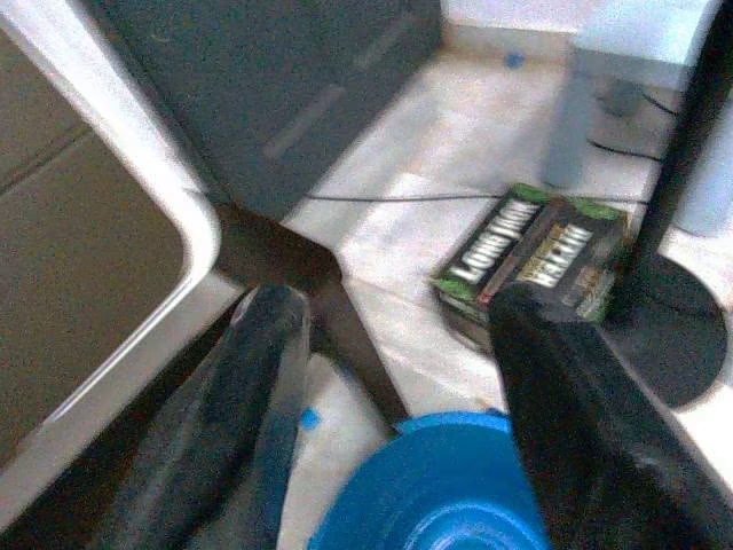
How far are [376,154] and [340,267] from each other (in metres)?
0.742

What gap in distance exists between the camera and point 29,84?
0.579 ft

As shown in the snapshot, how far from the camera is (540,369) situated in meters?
0.075

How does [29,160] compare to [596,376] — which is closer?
[596,376]

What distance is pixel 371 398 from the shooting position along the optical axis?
525 millimetres

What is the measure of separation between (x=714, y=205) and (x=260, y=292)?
2.794ft

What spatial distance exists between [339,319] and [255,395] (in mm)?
328

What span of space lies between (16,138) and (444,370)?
2.114 feet

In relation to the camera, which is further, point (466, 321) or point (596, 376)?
point (466, 321)

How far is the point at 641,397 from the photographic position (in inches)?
2.45

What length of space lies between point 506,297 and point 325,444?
676 mm

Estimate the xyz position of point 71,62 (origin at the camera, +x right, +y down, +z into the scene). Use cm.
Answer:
(-12.1, -8.6, 18.7)

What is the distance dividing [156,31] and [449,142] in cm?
60.4

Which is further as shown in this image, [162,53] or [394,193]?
[394,193]

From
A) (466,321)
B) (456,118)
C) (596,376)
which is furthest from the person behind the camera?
(456,118)

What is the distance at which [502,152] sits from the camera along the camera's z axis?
95.6cm

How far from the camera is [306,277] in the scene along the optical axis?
349 mm

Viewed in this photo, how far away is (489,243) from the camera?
669 mm

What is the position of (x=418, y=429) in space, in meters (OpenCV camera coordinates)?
(0.052, 0.156, 0.455)

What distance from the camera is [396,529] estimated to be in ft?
1.804

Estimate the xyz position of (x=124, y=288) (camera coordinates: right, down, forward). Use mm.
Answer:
(-115, 8, 218)

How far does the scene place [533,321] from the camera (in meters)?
0.079

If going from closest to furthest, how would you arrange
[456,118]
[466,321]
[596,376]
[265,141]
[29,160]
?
[596,376] < [29,160] < [466,321] < [265,141] < [456,118]
